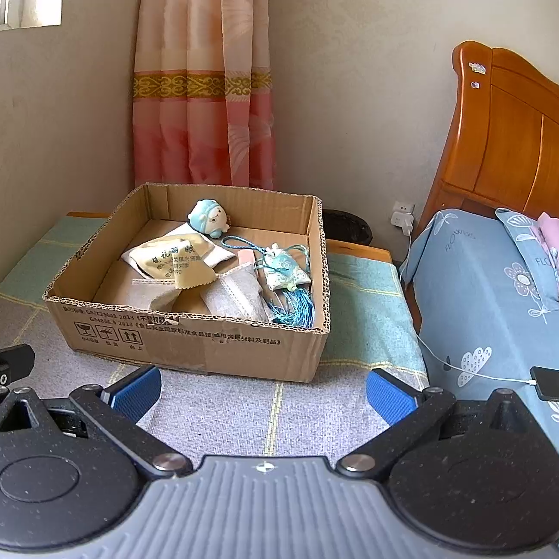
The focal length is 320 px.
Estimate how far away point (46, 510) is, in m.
0.035
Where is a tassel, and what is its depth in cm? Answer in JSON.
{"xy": [298, 308], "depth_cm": 33.1}
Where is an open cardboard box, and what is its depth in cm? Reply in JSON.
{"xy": [198, 344], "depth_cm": 25.9}
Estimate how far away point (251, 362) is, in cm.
27.2
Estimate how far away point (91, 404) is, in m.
0.077
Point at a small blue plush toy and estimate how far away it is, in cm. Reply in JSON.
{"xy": [208, 218], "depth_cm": 40.8}
